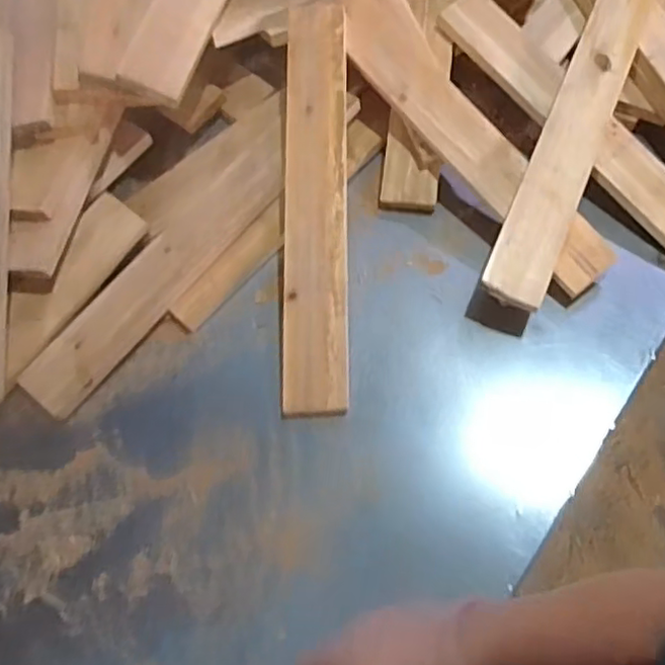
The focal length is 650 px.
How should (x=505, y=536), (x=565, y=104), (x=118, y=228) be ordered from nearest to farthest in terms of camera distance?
(x=505, y=536) → (x=565, y=104) → (x=118, y=228)

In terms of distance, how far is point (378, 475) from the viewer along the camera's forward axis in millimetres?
679

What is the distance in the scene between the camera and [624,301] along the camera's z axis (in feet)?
2.374

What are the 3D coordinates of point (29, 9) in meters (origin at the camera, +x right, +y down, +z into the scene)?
(-0.360, -0.393, 0.808)

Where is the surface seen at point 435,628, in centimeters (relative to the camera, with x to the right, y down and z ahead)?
(7.6, 20.7, 46.5)

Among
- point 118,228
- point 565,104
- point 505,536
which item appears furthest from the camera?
point 118,228

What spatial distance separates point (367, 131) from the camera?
834 millimetres

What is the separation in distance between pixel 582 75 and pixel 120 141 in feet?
1.931

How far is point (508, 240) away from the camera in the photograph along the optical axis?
0.693 metres

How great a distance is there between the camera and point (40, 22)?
0.793 m

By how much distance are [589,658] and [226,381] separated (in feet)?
1.567

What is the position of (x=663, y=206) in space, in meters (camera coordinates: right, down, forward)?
(0.407, -0.154, 0.739)

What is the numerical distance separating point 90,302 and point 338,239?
0.970 ft

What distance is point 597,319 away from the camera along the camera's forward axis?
720mm

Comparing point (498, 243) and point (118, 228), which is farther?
point (118, 228)

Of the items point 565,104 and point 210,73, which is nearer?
point 565,104

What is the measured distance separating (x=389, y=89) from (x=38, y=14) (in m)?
0.427

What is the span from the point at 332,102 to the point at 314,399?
351 millimetres

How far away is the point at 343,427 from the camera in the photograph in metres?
0.712

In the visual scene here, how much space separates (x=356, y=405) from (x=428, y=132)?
0.338 metres

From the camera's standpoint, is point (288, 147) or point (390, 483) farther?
point (288, 147)

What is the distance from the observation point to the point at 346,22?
0.782m

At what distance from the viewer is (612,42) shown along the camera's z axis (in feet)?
2.463
